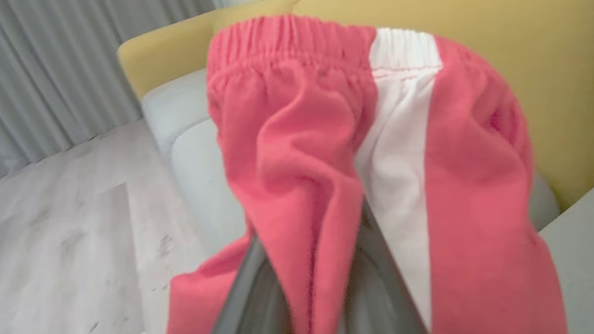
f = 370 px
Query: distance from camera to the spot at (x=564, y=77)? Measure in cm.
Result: 57.4 cm
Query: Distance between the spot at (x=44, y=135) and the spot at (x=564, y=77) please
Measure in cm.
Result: 346.1 cm
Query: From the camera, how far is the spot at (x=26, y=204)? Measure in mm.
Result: 2246 mm
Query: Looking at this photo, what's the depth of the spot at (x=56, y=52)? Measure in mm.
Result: 2874 mm
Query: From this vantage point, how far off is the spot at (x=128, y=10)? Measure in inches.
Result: 118.0 in
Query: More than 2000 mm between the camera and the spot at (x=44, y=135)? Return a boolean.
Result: true
